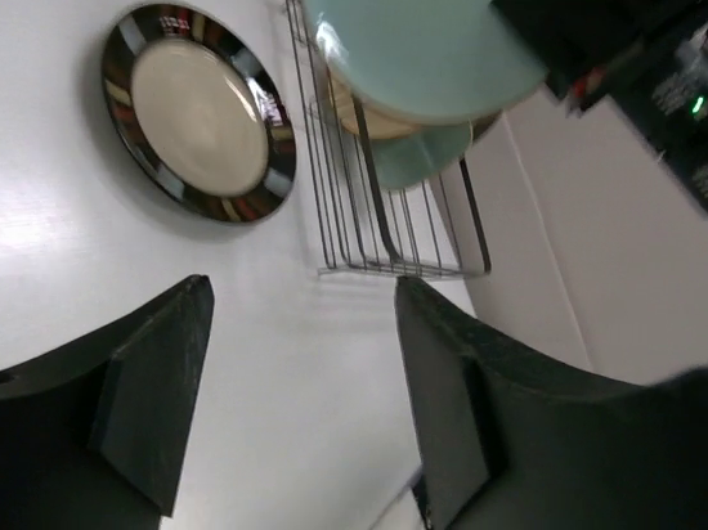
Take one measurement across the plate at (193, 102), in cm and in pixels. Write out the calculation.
Physical span: about 21.2 cm
Edge pixels: (126, 16), (273, 211)
Apparent span = sqrt((273 - 126)^2 + (211 - 16)^2) = 244 px
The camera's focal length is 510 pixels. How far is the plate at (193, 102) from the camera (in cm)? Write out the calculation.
Distance from the camera = focal length * physical span / apparent span = 510 * 21.2 / 244 = 44.3 cm
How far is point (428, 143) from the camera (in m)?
0.614
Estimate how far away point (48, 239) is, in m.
0.338
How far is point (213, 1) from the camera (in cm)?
55.6
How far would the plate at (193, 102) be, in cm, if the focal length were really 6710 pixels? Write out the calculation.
Distance from the camera = focal length * physical span / apparent span = 6710 * 21.2 / 244 = 583.0 cm
